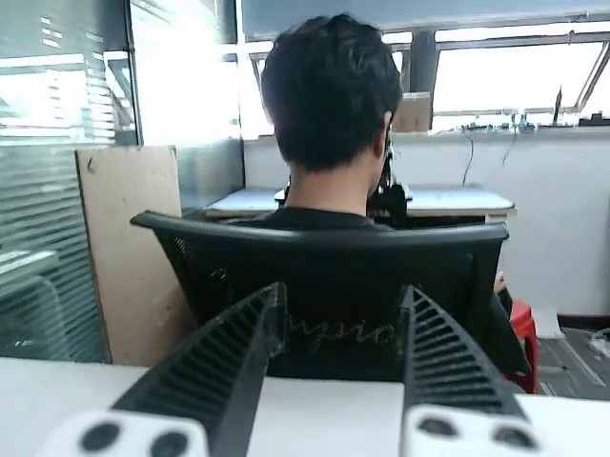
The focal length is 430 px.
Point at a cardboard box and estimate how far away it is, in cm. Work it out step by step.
Pixel: (412, 118)
Opposite edges: (412, 92), (412, 131)
Size in pixels = 131 − 92 = 39 px
Real size ≈ 17.5 cm
Depth = focal length × real size / size in pixels = 430 × 17.5 / 39 = 192.9 cm
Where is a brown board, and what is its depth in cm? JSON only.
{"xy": [126, 181], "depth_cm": 117.3}
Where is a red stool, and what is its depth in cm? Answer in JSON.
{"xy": [521, 321], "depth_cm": 143.5}
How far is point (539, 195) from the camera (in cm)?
203.8
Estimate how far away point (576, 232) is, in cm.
205.7
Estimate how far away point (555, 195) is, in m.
2.028
